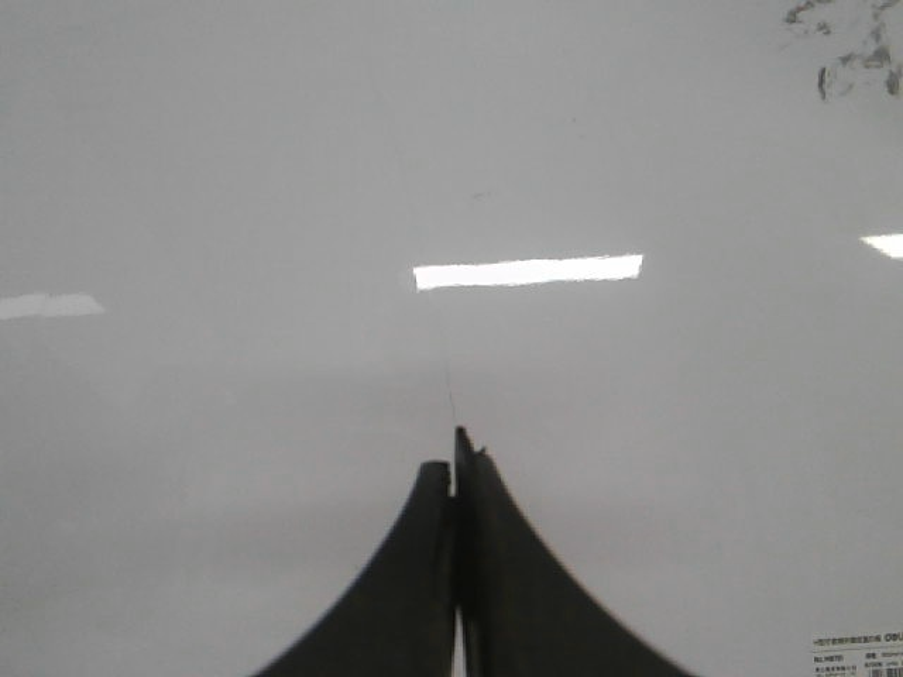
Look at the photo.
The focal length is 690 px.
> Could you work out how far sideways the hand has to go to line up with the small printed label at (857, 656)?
Right by 0.174 m.
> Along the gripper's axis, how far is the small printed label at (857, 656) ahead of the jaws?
0.136 m.
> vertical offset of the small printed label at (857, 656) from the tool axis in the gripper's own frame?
Down by 0.171 m.
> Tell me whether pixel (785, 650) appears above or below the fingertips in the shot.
Below.
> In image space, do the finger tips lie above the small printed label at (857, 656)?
Yes.
